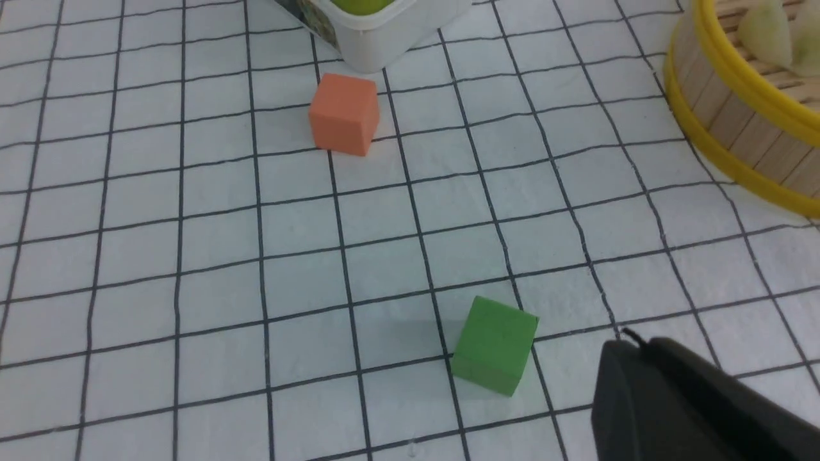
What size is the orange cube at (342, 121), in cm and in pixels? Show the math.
Real size ≈ 4.9 cm
Opposite edges: (337, 151), (351, 77)
Size in the image = √((351 − 337)² + (151 − 77)²) = 75 px
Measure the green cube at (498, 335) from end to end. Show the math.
Real size ≈ 4.5 cm
Opposite edges: (480, 385), (509, 306)
Size in the image = √((509 − 480)² + (385 − 306)²) = 84 px
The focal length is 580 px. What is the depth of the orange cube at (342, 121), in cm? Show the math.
Depth = focal length × real size / size in the image = 580 × 4.9 / 75 = 37.9 cm
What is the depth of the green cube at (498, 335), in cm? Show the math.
Depth = focal length × real size / size in the image = 580 × 4.5 / 84 = 31.1 cm
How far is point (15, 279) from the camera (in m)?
0.343
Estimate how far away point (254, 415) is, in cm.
30.2
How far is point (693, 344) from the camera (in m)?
0.323
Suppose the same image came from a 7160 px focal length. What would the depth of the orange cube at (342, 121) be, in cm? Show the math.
Depth = focal length × real size / size in the image = 7160 × 4.9 / 75 = 467.8 cm
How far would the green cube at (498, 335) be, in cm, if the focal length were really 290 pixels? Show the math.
Depth = focal length × real size / size in the image = 290 × 4.5 / 84 = 15.5 cm
